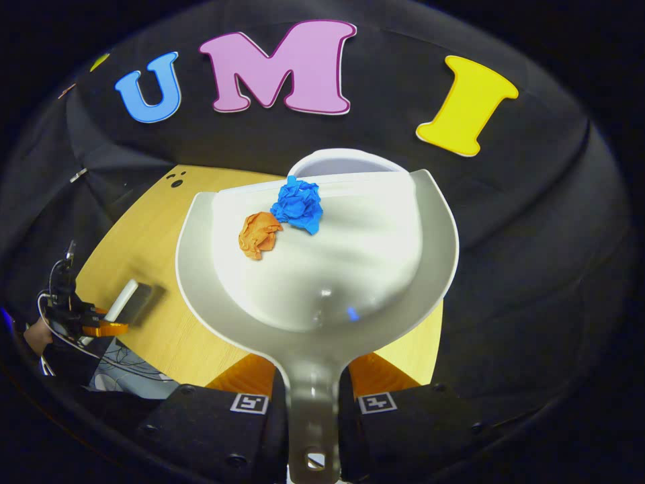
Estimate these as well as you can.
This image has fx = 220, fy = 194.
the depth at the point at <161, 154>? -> 20.7 inches.
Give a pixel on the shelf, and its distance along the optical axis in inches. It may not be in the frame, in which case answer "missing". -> missing
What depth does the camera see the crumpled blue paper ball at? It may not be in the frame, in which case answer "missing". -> 6.6 inches.
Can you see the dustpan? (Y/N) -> Y.
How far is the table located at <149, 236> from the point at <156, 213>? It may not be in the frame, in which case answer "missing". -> 3.5 inches.
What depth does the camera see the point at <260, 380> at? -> 3.2 inches.
